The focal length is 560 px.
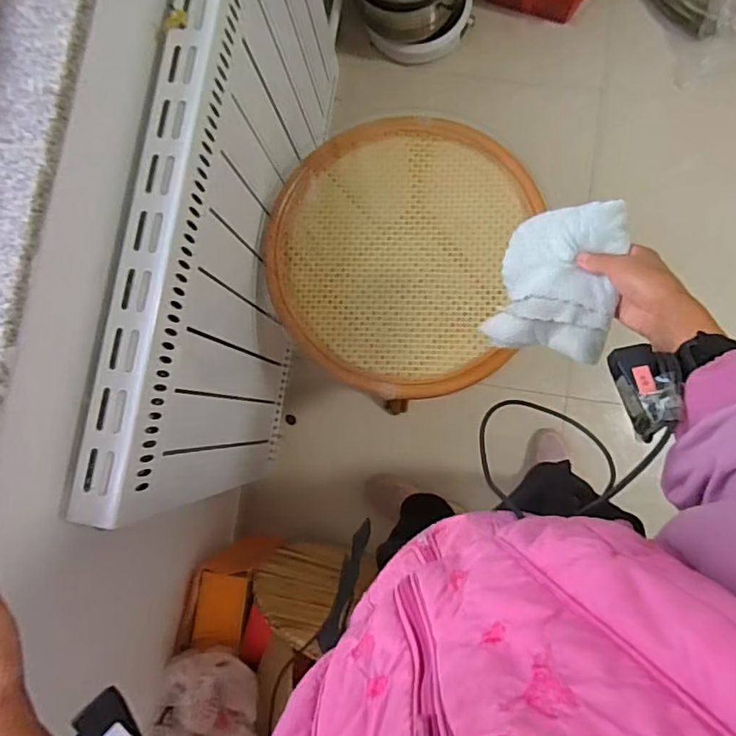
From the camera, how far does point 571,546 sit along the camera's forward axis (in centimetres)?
24.2

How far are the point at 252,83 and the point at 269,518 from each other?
1006mm

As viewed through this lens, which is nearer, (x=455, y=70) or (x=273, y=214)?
(x=273, y=214)

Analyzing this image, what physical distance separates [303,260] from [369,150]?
8.44 inches

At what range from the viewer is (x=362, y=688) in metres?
0.267

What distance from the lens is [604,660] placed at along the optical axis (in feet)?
0.608

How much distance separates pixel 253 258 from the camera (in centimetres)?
92.1

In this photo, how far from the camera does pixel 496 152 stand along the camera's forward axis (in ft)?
3.023

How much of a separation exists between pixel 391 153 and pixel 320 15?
0.407 meters

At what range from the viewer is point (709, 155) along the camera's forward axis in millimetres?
1469

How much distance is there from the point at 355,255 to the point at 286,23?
1.310 ft

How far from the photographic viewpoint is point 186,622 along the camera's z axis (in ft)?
3.626

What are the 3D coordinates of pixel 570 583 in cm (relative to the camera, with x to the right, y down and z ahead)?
(8.2, 8.6, 22.9)

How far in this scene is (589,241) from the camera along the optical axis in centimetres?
55.4

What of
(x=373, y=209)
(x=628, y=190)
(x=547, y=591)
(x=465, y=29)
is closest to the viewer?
(x=547, y=591)

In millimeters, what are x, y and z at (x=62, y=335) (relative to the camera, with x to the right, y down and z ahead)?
(-337, -38, 627)

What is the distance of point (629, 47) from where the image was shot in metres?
1.405

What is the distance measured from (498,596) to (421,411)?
1.222m

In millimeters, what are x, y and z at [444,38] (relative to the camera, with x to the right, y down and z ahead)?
(198, -844, 1406)

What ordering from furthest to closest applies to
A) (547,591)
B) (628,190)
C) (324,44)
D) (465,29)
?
(628,190), (465,29), (324,44), (547,591)

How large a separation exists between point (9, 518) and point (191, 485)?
236 mm

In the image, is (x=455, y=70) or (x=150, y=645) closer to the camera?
(x=150, y=645)

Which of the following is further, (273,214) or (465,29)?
(465,29)
